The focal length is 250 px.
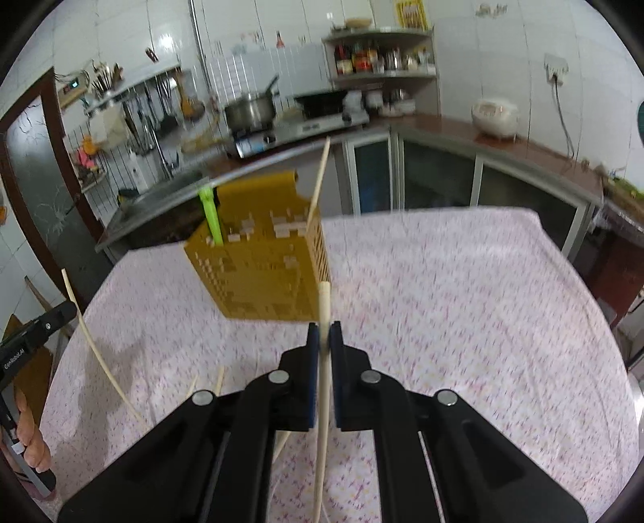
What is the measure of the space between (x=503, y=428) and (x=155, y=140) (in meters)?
1.519

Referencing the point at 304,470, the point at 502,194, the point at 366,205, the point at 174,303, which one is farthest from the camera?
the point at 366,205

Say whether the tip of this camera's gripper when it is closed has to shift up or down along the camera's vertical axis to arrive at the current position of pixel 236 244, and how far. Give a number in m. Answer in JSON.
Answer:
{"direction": "up", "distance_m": 0.056}

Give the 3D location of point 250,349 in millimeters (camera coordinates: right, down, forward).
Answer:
(-92, 109, 293)

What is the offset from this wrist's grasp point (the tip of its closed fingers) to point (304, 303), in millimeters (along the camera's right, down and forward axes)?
(-22, 10, 160)

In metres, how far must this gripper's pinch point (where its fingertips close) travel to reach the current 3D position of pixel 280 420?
0.069

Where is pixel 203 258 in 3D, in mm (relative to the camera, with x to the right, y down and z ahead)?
(-137, -7, 262)

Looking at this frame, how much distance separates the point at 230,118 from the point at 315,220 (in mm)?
1041

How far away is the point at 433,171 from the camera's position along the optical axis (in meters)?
1.137

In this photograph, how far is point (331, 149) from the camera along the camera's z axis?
113.8 cm

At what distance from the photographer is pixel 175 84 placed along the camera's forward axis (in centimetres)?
90.7

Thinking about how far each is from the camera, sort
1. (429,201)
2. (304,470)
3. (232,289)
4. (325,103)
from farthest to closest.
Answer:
1. (429,201)
2. (325,103)
3. (232,289)
4. (304,470)

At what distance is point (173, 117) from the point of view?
941 millimetres

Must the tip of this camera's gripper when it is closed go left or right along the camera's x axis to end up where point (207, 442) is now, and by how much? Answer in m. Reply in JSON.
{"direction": "left", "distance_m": 0.032}

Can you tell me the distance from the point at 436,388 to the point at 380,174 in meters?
1.288

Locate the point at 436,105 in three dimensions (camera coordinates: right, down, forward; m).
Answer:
(0.800, -1.108, 1.339)

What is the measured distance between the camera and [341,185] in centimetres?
128.1

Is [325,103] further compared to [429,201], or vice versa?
[429,201]

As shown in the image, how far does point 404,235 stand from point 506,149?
2.733 ft

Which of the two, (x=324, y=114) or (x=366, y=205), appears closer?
(x=324, y=114)

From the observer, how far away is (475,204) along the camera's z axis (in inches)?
37.72

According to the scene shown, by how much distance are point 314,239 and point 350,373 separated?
0.197m

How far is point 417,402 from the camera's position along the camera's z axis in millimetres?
65

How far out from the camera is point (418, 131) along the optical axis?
1.037 m

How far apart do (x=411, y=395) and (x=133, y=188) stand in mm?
1627

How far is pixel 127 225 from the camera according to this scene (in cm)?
75.1

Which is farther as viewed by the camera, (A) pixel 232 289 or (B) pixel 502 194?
(B) pixel 502 194
